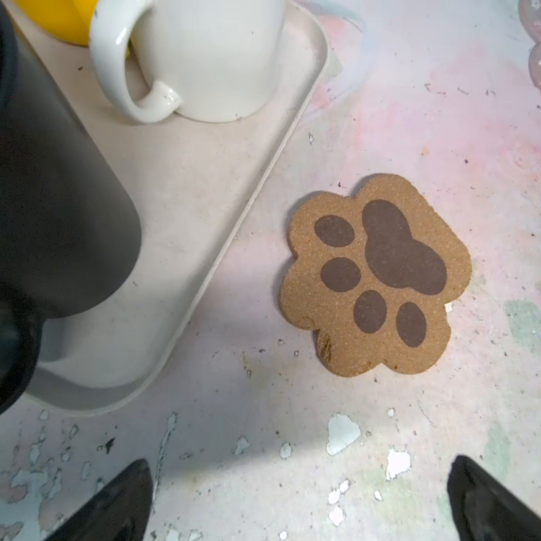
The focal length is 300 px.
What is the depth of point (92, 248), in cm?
12.2
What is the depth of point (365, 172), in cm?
20.6
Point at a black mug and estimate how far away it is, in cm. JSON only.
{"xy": [8, 218], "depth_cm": 8.3}
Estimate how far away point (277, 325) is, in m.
0.17
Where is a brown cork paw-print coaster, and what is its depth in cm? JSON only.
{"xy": [378, 273], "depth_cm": 18.9}
